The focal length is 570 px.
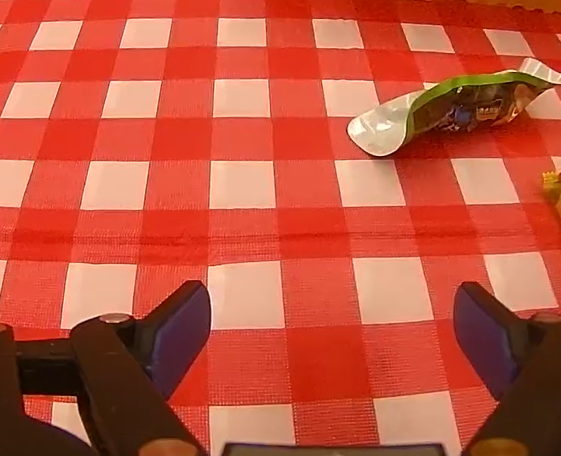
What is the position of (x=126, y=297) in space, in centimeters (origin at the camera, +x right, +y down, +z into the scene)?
(-5.9, 2.7, 21.0)

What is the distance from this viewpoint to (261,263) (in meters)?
0.22

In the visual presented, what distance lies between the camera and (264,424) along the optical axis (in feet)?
0.60

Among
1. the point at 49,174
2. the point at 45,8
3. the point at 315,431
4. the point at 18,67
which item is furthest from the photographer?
the point at 45,8

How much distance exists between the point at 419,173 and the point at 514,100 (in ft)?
0.22

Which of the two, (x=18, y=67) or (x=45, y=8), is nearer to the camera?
(x=18, y=67)

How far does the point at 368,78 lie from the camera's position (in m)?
0.29

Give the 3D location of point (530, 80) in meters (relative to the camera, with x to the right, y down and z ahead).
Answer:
(0.127, -0.073, 0.260)

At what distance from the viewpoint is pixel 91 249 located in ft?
0.73

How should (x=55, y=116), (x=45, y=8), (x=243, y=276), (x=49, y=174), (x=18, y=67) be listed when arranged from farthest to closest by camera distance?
(x=45, y=8) → (x=18, y=67) → (x=55, y=116) → (x=49, y=174) → (x=243, y=276)

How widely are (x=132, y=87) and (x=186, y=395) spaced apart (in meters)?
0.17

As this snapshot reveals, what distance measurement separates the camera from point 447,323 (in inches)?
8.21

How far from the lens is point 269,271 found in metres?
0.22

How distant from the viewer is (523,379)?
0.254ft

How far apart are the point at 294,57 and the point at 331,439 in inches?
8.06

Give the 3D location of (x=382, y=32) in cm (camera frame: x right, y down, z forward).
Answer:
(6.1, -11.7, 32.1)

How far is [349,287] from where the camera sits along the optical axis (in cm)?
21.8

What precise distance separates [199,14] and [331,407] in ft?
0.79

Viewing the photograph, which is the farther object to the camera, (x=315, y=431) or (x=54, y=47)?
(x=54, y=47)

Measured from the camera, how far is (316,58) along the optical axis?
0.30 metres

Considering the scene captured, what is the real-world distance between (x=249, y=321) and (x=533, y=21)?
11.33 inches

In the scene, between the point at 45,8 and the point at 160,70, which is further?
the point at 45,8

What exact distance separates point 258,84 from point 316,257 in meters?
0.11
